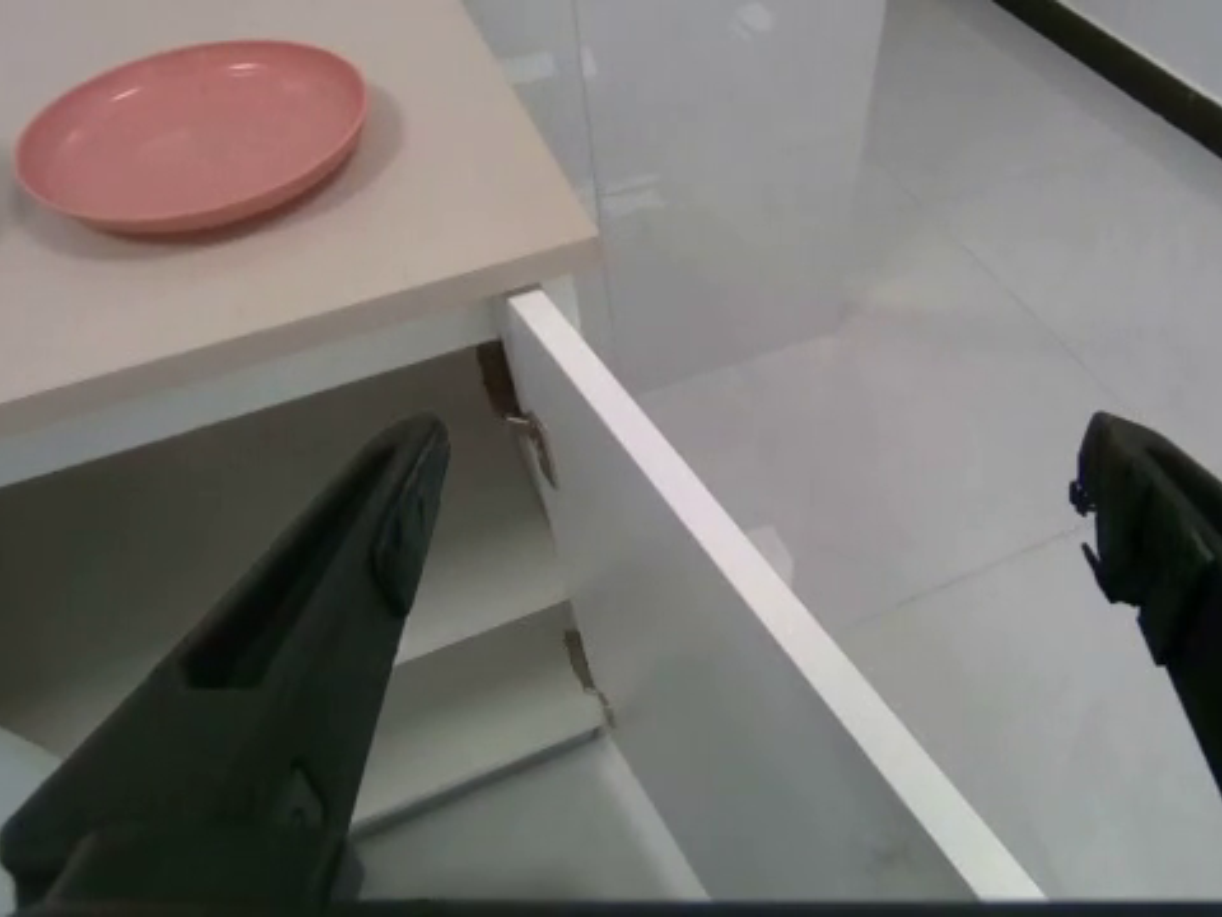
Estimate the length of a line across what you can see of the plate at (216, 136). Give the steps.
Physical span ≈ 16.3 cm
Edge pixels: (20, 176), (367, 106)
Span in the image = sqrt((367 - 20)^2 + (176 - 106)^2) = 354 px
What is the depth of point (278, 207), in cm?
39.0
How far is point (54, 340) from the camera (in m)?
0.340
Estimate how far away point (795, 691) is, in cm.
29.7
